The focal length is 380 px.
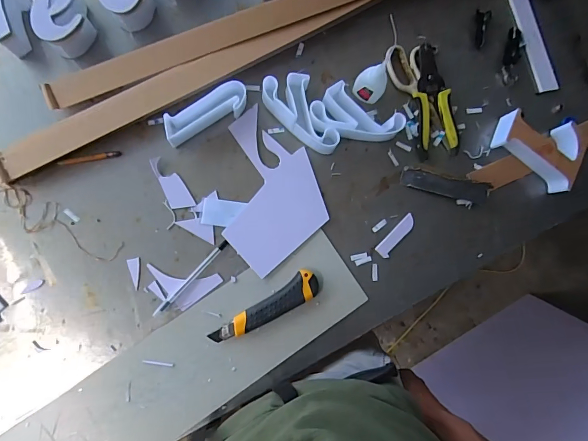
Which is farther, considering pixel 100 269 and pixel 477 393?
pixel 477 393

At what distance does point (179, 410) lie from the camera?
1.724 feet

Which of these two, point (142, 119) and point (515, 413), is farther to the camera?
point (515, 413)

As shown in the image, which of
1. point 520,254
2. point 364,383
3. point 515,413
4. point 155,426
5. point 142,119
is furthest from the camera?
point 520,254

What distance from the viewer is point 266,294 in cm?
54.7

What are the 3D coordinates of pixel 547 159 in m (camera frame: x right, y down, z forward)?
(0.377, -0.091, 0.564)

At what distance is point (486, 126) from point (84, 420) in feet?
2.407

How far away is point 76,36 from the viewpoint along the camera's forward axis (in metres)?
0.547

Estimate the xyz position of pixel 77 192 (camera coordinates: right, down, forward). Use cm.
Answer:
(-31.1, -4.1, 54.6)

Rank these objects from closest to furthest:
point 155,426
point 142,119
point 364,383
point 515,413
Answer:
point 364,383 < point 155,426 < point 142,119 < point 515,413

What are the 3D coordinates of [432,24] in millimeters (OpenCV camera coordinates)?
(224, -317, 615)

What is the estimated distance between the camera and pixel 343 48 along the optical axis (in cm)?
60.9

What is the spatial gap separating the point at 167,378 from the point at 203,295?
122 millimetres

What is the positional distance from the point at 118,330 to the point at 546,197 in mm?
684

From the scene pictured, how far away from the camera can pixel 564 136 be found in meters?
0.587

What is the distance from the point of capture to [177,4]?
1.970 ft

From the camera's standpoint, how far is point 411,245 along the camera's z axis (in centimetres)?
58.3

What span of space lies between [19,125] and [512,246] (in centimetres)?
77.4

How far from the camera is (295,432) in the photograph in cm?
32.8

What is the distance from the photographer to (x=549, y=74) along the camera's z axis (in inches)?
24.24

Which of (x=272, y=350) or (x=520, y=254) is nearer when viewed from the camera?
(x=272, y=350)

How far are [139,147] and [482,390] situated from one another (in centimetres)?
126.9

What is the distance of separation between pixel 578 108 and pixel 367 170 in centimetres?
36.8
